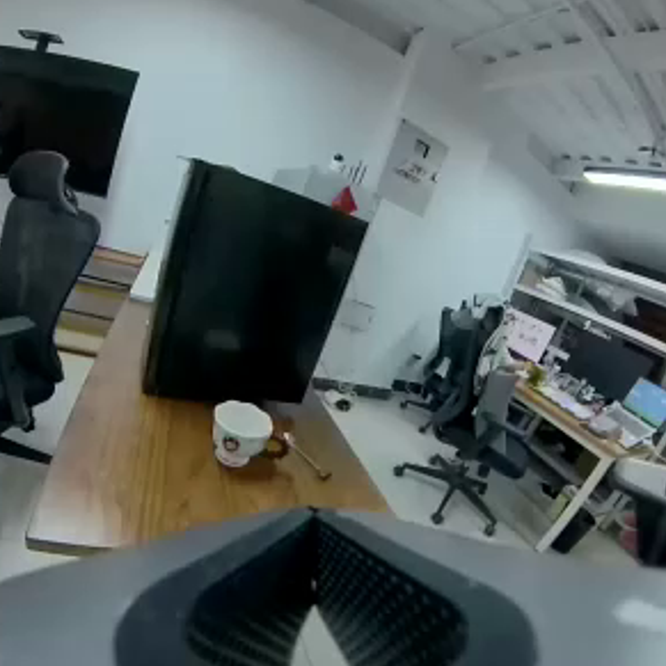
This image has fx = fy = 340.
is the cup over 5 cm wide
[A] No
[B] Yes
B
